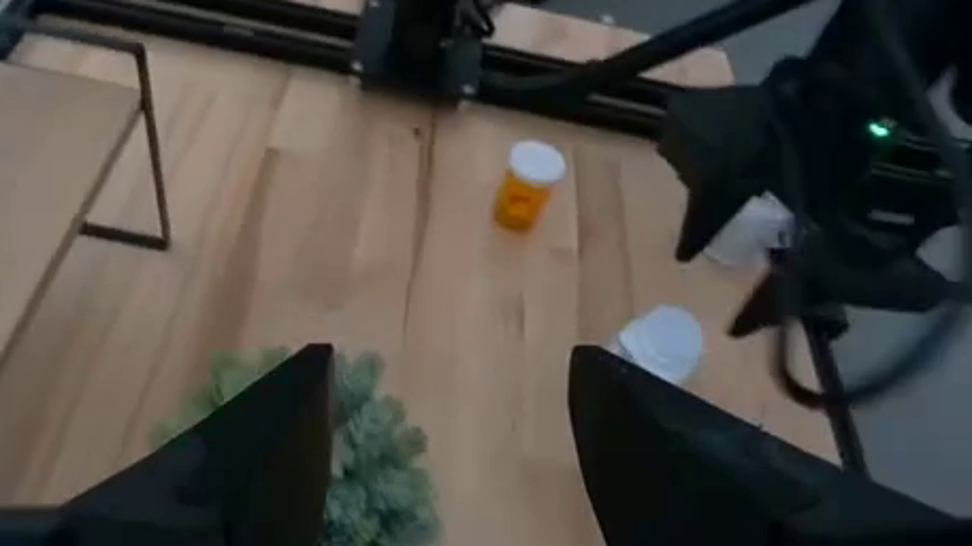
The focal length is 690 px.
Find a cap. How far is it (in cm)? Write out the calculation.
Position in the image: (533, 158)
Edges: (510, 163), (563, 163)
Span in the image = 563 − 510 = 53 px
Physical span ≈ 4.4 cm
Depth = focal length × physical span / span in the image = 690 × 4.4 / 53 = 57.3 cm
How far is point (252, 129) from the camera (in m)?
0.612
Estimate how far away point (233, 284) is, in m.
0.513
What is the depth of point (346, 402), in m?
0.329
